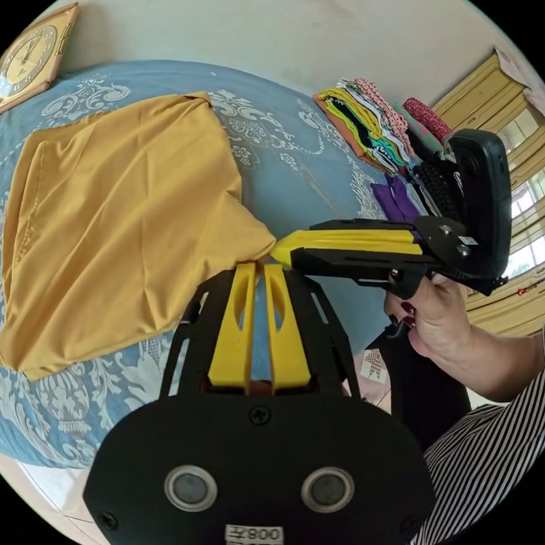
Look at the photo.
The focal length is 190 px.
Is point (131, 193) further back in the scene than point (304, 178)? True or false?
False
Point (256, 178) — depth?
485 mm
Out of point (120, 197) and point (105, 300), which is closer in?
Point (105, 300)
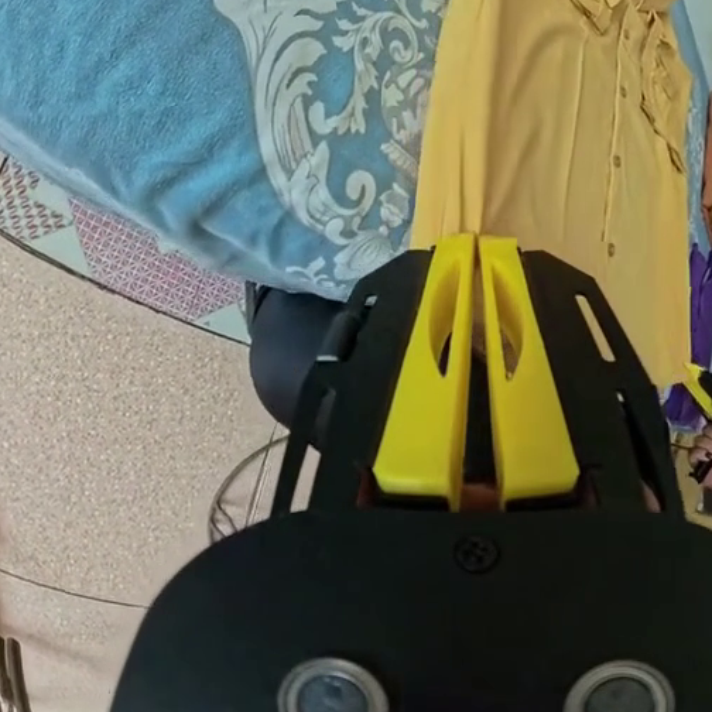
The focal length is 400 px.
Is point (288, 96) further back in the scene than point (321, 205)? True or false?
False
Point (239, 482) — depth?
1342 mm
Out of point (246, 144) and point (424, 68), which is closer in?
Point (246, 144)
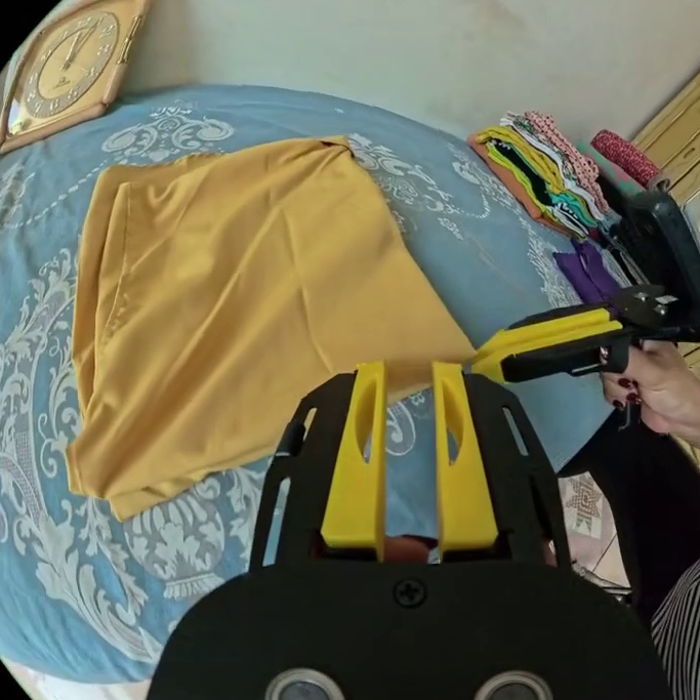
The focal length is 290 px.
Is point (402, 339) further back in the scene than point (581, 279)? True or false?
False
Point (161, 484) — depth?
250 mm
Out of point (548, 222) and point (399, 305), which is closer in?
Point (399, 305)
